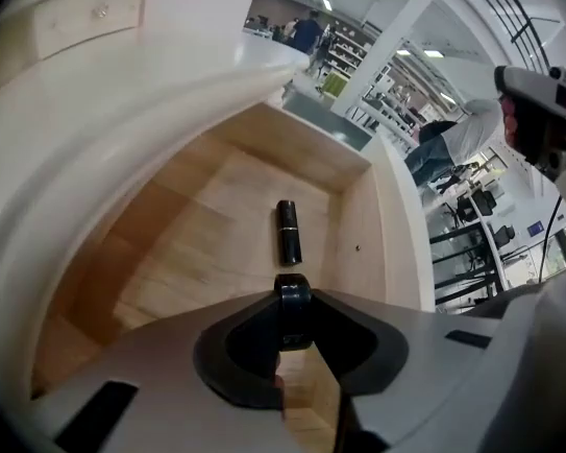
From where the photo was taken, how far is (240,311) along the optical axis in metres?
0.075

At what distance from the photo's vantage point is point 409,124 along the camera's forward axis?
2.211 m

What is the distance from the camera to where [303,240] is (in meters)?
0.181

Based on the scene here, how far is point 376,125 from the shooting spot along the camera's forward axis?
2.424 metres

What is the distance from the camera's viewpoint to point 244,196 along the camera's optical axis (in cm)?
17.8

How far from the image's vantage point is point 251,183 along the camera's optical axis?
0.188 metres

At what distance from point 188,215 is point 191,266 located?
52 mm

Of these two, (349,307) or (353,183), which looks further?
(353,183)

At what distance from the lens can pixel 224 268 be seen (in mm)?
144

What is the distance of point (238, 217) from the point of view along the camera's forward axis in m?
0.167

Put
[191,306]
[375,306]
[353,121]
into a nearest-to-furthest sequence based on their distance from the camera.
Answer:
1. [375,306]
2. [191,306]
3. [353,121]

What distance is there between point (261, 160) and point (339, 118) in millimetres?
2713

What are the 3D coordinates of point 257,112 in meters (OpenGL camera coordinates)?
(-0.033, 0.140, -0.167)

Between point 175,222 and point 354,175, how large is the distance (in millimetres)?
227

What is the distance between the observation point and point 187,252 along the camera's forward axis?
0.453 ft

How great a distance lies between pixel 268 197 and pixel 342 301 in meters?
0.140

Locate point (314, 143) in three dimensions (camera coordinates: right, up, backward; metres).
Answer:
(0.039, 0.106, -0.182)

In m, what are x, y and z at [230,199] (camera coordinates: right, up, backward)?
(-0.059, 0.029, -0.172)

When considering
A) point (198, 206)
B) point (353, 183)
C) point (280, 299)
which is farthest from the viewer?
point (353, 183)

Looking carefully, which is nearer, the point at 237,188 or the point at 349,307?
the point at 349,307

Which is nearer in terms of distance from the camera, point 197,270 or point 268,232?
point 197,270

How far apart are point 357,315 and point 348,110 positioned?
2.830 m

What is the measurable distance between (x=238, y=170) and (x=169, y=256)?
0.123m
